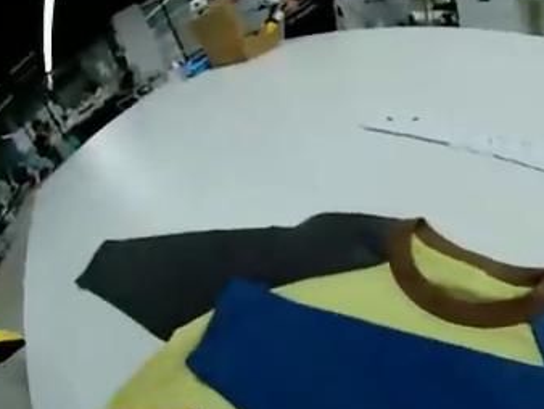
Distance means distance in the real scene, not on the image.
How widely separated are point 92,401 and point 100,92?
5.369 meters

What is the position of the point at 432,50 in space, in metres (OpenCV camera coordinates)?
(0.321, -0.353, 0.637)

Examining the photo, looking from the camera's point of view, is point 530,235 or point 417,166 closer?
point 530,235

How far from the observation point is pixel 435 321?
0.191m

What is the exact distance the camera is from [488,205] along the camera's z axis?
252 millimetres

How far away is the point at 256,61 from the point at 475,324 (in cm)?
111.4

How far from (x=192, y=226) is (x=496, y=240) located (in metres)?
0.332

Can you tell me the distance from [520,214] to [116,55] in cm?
575.3

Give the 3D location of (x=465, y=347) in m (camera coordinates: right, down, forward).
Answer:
(0.115, 0.084, 0.168)

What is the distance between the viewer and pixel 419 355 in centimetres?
17.8

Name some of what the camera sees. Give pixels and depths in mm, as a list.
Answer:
- pale strip (483,145): 319 mm
- blue sleeve (419,398): 157 mm

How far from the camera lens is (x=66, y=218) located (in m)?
0.730

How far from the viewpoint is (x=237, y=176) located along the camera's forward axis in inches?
18.35

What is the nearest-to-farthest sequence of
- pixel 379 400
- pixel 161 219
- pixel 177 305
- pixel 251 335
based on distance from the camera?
pixel 379 400 < pixel 251 335 < pixel 177 305 < pixel 161 219

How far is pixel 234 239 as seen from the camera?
13.94 inches

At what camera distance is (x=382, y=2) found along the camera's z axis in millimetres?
2239

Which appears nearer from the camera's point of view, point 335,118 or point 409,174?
point 409,174

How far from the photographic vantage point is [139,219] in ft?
1.649
